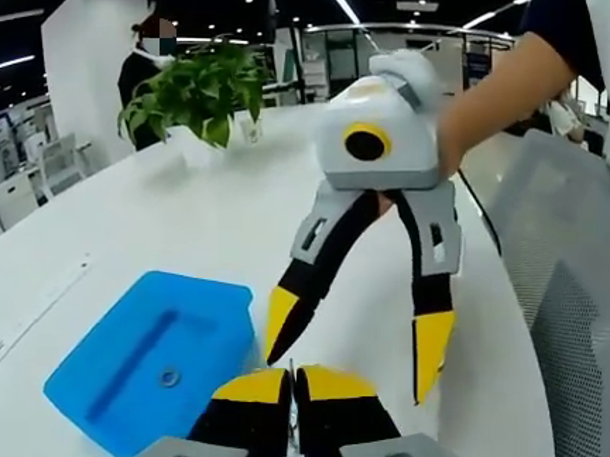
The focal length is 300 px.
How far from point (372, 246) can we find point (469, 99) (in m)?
0.214

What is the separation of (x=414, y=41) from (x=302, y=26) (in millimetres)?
2190

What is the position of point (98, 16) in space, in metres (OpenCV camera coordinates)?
(-2.122, -2.257, 1.934)

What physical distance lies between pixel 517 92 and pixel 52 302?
1.937 ft

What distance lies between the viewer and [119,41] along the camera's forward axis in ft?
7.621

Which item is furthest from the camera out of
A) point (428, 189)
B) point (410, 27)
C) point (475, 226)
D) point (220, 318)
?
point (410, 27)

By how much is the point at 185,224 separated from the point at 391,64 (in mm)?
409

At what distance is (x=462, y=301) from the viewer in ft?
0.874

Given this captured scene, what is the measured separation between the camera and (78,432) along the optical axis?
0.492ft

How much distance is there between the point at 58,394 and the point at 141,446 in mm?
78

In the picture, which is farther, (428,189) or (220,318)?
(220,318)

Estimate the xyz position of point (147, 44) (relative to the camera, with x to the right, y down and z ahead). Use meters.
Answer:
(-0.834, -1.004, 1.216)

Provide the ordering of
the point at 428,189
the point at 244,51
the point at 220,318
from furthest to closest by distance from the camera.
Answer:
the point at 244,51
the point at 220,318
the point at 428,189

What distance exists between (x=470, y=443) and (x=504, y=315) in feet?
0.463

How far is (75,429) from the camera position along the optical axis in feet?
0.497

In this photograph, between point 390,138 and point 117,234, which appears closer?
point 390,138

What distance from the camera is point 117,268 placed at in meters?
0.366

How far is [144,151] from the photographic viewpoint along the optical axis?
1.126m

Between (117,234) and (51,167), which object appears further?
(51,167)

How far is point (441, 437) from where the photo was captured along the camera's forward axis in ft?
0.499

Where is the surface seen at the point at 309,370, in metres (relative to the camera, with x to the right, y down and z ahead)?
(0.002, 0.055, 0.107)

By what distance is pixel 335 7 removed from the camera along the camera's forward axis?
173.09 inches

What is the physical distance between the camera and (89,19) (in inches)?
72.64
